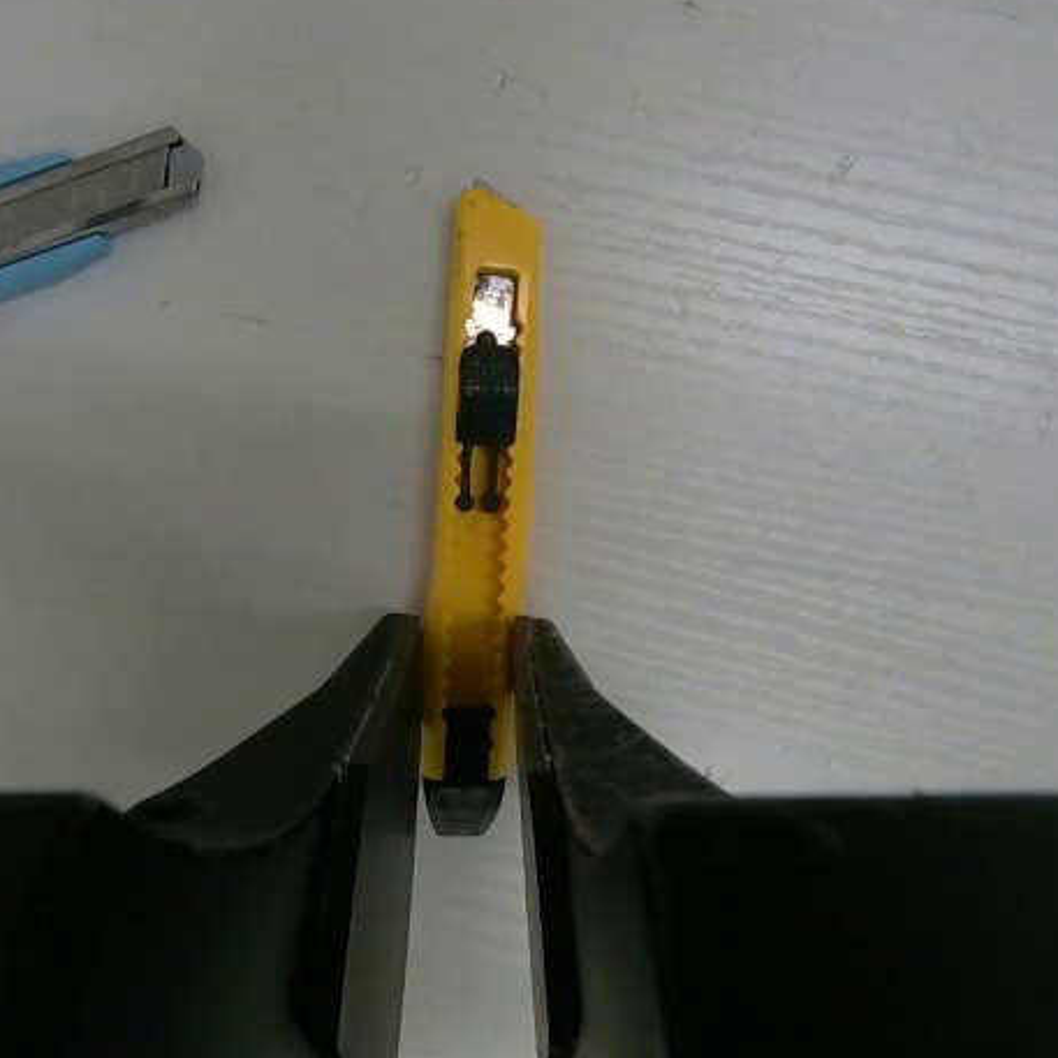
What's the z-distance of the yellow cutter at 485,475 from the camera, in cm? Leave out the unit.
14.2

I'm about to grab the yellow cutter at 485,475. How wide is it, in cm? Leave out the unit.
1.5

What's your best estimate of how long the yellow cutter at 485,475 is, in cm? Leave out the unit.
10.2

